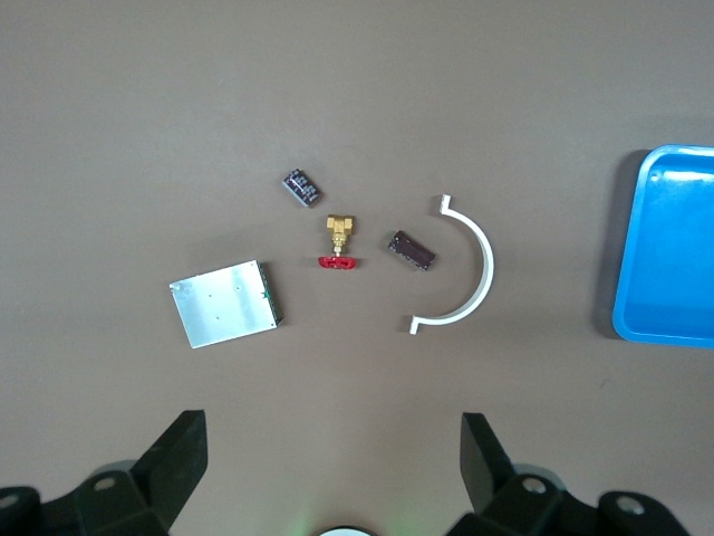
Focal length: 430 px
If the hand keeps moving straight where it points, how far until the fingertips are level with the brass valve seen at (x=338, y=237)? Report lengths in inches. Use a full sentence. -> The forward distance from the fingertips along the tool axis to the brass valve seen at (x=338, y=237) is 17.0 inches.
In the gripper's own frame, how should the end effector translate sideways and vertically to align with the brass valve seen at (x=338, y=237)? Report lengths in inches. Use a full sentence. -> The alignment correction needed for the brass valve seen at (x=338, y=237) in the end effector's frame is 0.8 inches to the left and 2.9 inches up.
